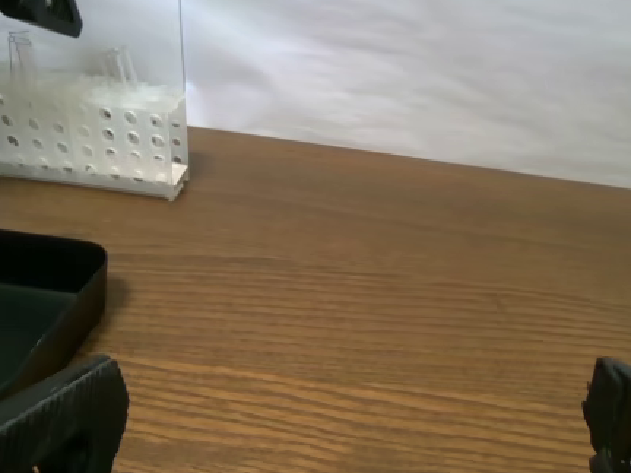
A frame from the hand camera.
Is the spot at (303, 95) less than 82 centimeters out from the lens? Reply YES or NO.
YES
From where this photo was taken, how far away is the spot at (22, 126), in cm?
44.6
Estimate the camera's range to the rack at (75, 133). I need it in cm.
44.6
